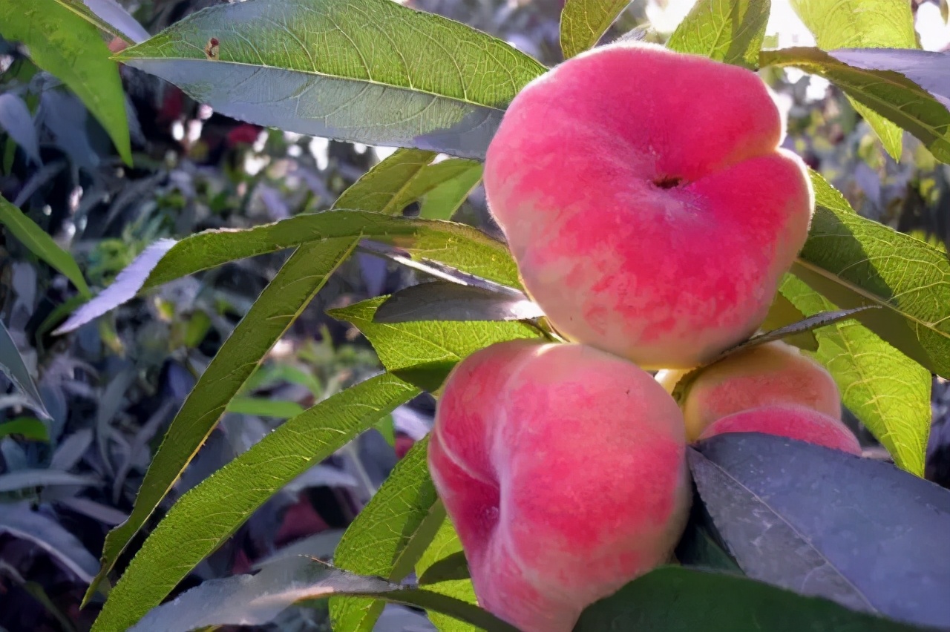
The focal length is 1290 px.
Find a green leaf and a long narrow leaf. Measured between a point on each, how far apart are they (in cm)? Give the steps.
Green leaf: at (306, 231), depth ≈ 27.3 cm
Long narrow leaf: at (225, 381), depth ≈ 30.7 cm
Difference in the image plane ≈ 4.1 cm
Depth difference = 30.7 - 27.3 = 3.4 cm
Distance = sqrt(difference in the image plane^2 + depth difference^2) = sqrt(4.1^2 + 3.4^2) = 5.3 cm
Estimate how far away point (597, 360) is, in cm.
25.4
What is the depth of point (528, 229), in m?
0.261
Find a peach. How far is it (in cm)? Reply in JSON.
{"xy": [650, 201], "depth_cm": 25.7}
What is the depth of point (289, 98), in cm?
29.9
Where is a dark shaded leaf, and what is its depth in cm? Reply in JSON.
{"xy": [719, 607], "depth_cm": 21.2}
